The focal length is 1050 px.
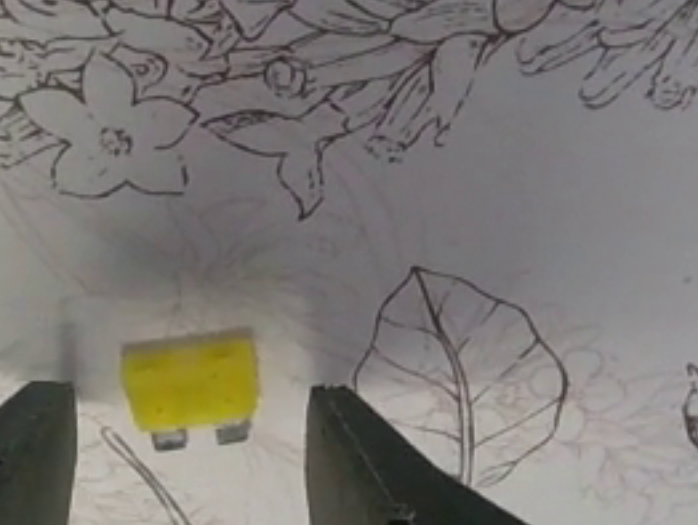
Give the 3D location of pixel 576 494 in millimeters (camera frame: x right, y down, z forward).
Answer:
(37, 39, 181)

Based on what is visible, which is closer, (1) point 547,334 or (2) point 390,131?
(2) point 390,131

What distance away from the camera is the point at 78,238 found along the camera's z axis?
13.7 centimetres

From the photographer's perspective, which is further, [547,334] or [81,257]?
[547,334]

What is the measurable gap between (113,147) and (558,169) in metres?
0.06

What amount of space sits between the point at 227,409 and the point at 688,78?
7.6 centimetres

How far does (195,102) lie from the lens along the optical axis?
0.13 metres

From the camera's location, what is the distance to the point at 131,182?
0.439 feet

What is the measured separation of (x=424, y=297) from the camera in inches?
6.01

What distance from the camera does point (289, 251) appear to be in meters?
0.14

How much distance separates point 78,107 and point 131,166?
10mm

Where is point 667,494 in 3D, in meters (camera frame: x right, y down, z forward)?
(0.053, 0.039, 0.185)

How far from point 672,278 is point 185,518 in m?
0.08

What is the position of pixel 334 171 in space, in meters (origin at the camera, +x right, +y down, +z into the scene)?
(-0.002, -0.012, 0.139)

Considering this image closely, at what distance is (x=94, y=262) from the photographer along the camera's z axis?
0.458ft

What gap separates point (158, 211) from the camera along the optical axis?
137 millimetres

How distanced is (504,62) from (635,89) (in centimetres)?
1.8

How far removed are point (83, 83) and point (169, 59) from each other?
1.1 cm

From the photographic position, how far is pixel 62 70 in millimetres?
124

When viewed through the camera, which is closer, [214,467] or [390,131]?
[390,131]

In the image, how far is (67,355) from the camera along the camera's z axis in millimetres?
147
